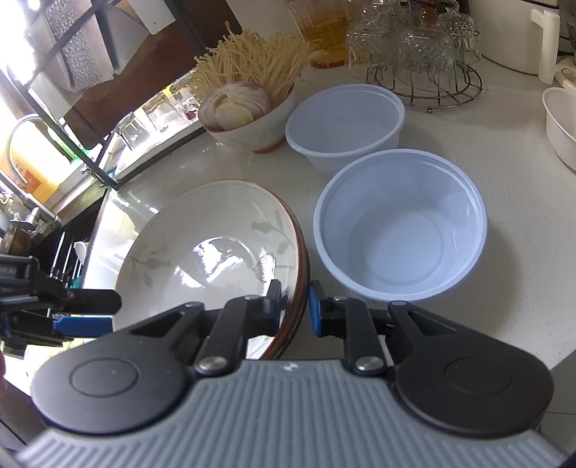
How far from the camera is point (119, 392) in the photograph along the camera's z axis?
0.038 meters

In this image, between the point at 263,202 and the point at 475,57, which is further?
the point at 475,57

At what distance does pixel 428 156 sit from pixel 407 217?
0.175ft

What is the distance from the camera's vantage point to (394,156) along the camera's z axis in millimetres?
188

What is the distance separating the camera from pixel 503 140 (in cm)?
20.3

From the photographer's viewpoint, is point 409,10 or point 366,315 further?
point 409,10

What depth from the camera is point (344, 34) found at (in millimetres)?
357

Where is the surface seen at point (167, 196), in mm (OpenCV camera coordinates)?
(-176, -34, 348)

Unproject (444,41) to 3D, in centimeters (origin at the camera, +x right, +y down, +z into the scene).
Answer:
(15.9, -18.4, 19.4)

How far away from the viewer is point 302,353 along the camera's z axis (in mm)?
174

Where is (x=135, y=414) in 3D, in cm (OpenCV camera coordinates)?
(-2.9, 3.7, 3.3)

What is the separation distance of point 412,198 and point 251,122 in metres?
0.164

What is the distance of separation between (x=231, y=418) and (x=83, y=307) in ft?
0.503

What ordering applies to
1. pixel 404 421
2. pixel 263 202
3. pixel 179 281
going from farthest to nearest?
pixel 179 281, pixel 263 202, pixel 404 421

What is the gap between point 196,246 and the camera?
0.787 ft

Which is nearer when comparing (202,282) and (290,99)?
(202,282)

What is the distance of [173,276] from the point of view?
9.11 inches

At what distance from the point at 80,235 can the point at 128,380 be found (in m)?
0.692

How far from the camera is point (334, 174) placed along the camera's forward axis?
9.33 inches

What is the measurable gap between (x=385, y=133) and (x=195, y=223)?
0.214 meters

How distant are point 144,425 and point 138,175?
0.488 m

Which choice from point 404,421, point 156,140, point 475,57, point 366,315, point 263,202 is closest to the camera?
point 404,421

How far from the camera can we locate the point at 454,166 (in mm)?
163
